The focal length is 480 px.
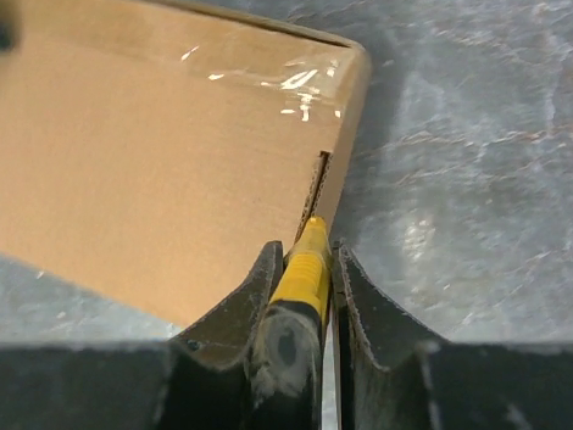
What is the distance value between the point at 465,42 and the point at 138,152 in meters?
0.163

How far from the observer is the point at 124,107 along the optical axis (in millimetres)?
209

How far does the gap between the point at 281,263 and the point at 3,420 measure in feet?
0.316

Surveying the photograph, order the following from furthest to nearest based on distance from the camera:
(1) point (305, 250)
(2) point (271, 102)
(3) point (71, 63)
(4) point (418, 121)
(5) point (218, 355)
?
(4) point (418, 121)
(3) point (71, 63)
(2) point (271, 102)
(1) point (305, 250)
(5) point (218, 355)

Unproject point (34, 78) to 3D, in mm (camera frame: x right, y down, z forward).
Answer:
(-114, -62, 220)

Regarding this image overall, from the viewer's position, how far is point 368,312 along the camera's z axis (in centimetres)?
9.2

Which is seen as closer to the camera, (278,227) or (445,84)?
(278,227)

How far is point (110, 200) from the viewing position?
220 mm

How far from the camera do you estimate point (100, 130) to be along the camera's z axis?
0.214 meters

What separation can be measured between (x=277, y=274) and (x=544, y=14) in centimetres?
19.5

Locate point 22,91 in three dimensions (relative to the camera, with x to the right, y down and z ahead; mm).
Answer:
(-121, -57, 222)

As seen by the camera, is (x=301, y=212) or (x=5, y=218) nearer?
(x=301, y=212)

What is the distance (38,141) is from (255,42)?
11.4 cm

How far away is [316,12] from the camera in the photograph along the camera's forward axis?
23.5cm

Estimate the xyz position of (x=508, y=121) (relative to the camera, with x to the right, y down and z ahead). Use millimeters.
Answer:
(109, -46, 226)

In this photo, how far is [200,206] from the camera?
208 millimetres

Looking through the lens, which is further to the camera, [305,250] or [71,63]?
[71,63]

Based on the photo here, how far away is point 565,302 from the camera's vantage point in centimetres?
23.2

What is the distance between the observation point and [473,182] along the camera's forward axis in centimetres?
23.2

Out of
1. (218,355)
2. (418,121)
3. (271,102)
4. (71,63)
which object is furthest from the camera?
(418,121)

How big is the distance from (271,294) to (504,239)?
17.1 centimetres

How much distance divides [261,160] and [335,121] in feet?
0.113

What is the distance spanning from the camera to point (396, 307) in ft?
0.311
